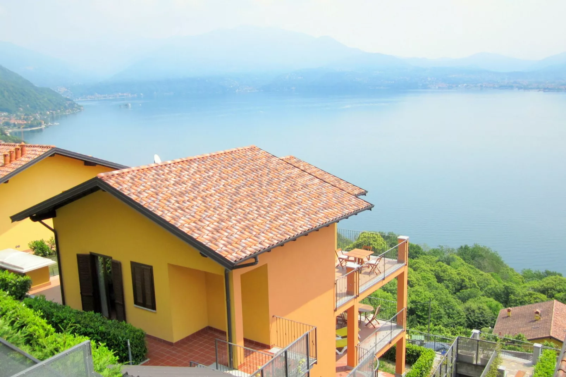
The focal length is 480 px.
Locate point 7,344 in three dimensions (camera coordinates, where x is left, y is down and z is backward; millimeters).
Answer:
(3058, 1728, -5316)

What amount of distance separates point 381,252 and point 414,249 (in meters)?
44.1

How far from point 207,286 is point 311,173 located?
15.2 feet

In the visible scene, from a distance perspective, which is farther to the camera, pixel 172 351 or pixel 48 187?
pixel 48 187

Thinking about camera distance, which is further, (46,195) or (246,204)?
(46,195)

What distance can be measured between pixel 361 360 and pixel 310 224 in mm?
6159

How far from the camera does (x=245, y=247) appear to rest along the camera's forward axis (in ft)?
28.8

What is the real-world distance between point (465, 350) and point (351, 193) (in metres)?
8.99

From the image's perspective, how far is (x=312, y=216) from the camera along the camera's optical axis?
10891 millimetres

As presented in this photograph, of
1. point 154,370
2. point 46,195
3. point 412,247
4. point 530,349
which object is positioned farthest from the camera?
point 412,247

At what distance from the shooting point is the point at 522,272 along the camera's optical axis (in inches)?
2532

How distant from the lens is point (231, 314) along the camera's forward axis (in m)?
8.98

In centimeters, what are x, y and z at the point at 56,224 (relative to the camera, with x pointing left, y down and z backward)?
(559, 90, -1184)

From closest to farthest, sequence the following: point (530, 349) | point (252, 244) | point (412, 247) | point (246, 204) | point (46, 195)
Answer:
point (252, 244) → point (246, 204) → point (46, 195) → point (530, 349) → point (412, 247)

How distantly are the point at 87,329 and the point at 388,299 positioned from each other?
1199 inches

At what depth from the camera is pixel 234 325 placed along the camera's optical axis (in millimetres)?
9008

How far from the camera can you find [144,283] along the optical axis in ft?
33.8

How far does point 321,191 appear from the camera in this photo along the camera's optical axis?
12492 mm

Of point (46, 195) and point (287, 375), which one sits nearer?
point (287, 375)

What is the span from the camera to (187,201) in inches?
392

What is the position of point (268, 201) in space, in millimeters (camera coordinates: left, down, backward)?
(346, 297, -11047)

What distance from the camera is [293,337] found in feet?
35.0

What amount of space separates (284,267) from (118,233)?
12.3 feet
